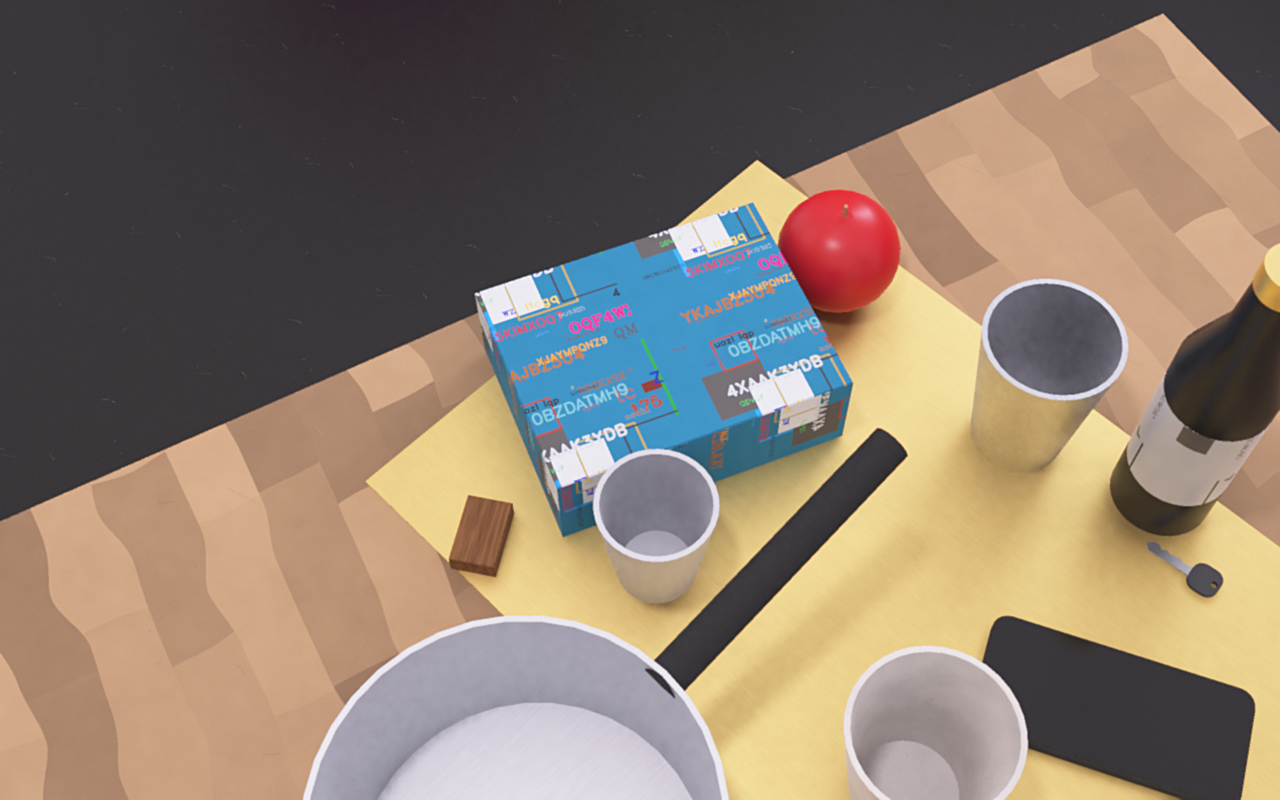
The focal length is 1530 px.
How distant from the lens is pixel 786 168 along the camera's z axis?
1905 mm

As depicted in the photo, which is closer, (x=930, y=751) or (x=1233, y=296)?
(x=930, y=751)

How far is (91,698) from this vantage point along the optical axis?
0.867m

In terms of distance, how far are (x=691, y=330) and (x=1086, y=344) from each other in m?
0.231

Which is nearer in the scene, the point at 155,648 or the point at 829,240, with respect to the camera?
the point at 155,648

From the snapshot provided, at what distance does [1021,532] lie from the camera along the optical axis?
913 millimetres

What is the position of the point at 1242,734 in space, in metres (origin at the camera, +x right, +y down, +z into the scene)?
(0.330, 0.183, 0.840)

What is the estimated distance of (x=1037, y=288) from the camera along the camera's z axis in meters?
0.878

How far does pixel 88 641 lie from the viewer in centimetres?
88.5

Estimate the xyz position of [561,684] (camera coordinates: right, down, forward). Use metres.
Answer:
(-0.043, 0.154, 0.831)

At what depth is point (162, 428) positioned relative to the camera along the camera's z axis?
1723mm

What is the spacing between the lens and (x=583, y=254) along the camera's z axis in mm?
1840

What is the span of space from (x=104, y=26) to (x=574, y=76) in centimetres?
63.5

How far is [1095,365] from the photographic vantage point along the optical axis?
35.05 inches

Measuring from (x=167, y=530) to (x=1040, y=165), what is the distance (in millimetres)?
624

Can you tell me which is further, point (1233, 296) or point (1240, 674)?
point (1233, 296)

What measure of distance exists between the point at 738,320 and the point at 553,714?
25.5cm
